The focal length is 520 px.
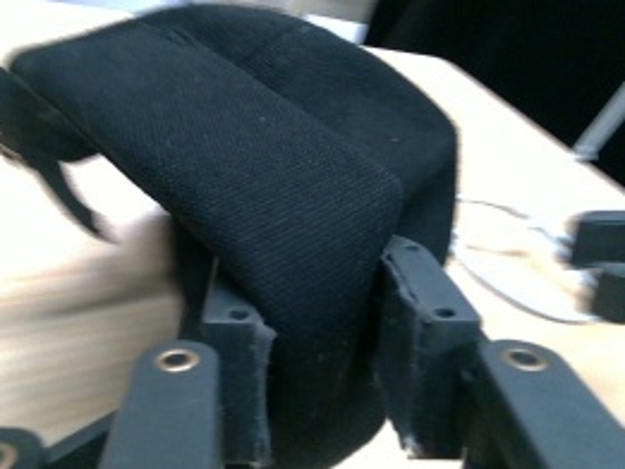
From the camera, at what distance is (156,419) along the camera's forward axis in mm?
57

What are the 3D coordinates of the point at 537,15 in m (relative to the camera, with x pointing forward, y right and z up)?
(1.189, 0.485, 0.476)

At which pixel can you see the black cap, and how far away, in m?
(283,190), 0.091 m

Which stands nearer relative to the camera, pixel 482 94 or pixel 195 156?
pixel 195 156

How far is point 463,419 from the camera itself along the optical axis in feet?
0.261

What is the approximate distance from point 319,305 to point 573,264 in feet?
0.634

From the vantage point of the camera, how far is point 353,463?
0.224m

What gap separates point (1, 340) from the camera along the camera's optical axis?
0.200 metres

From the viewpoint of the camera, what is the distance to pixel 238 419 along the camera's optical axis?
0.079 m

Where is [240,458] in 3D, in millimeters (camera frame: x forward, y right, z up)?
(80, -11, -35)

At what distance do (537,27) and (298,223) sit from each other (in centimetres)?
129.1

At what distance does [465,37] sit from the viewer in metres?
1.338

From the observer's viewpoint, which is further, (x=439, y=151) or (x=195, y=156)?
(x=439, y=151)

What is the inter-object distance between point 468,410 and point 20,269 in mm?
221

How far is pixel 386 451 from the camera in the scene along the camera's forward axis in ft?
0.766

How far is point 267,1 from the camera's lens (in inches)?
63.18

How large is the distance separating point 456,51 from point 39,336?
135.6 cm

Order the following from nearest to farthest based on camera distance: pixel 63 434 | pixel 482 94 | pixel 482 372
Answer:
pixel 482 372, pixel 63 434, pixel 482 94
